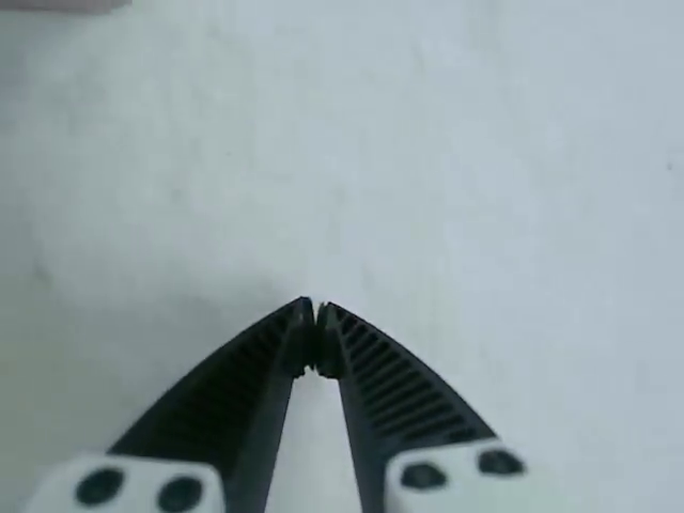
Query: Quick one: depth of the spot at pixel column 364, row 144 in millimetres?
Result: 166 mm
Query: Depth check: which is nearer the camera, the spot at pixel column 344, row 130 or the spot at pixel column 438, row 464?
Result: the spot at pixel column 438, row 464
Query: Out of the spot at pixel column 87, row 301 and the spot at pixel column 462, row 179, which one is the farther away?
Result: the spot at pixel column 462, row 179
